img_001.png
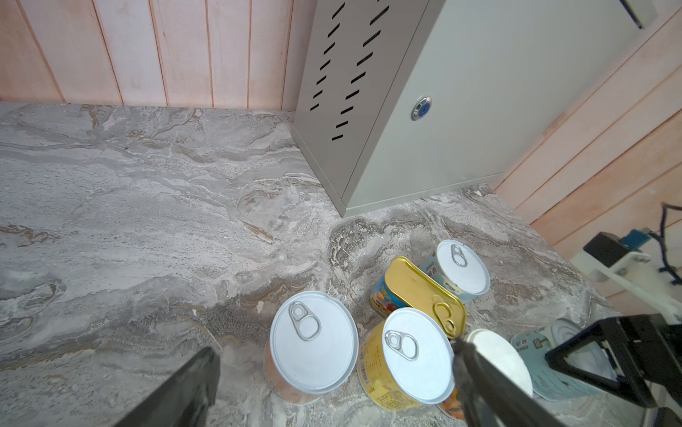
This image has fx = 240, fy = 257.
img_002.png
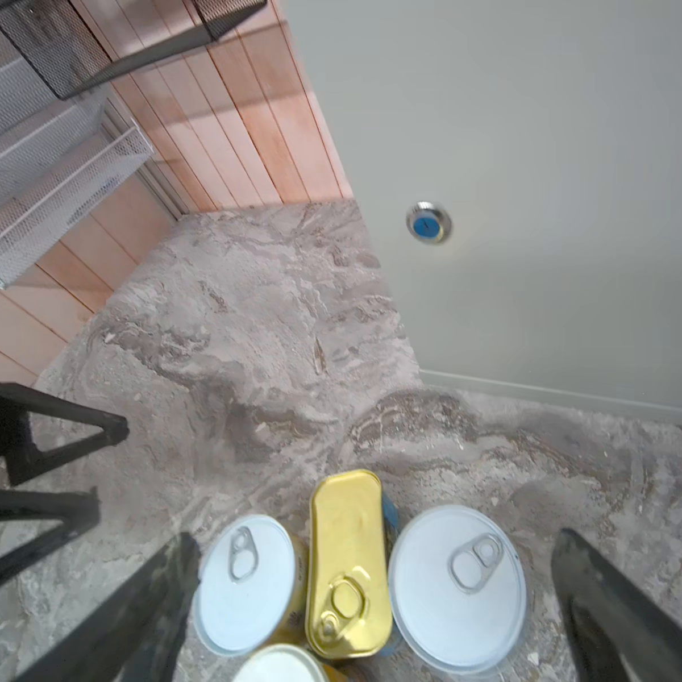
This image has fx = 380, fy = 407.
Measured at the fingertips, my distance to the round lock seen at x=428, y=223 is 0.168 m.
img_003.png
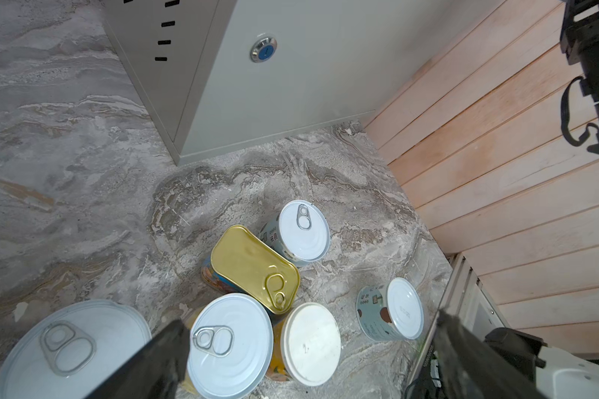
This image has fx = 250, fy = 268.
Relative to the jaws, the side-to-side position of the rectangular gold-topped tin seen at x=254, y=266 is 0.056 m left.
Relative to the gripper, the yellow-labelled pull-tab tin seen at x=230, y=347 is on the left.
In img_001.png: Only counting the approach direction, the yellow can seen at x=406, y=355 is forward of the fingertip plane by 0.080 m.
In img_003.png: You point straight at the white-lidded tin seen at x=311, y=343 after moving 0.003 m right and 0.145 m down.
